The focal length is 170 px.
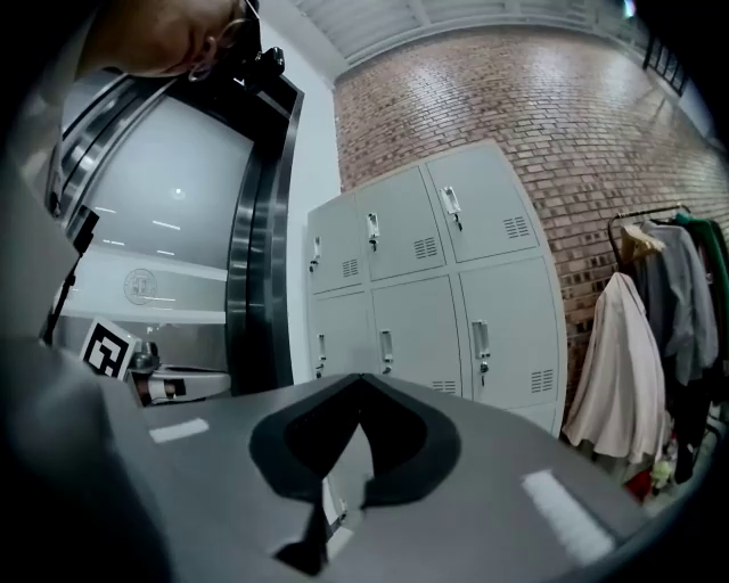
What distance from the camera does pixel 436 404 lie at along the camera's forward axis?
6.4cm

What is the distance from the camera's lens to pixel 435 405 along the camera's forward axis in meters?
0.063

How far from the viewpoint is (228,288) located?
587 millimetres

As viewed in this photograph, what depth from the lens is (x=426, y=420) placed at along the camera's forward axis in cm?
5.4

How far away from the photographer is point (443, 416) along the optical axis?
5.5 centimetres

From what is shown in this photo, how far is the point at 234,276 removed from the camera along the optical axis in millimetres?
614

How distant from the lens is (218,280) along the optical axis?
0.565m

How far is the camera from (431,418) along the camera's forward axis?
55 mm

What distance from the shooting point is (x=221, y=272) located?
58.2 centimetres
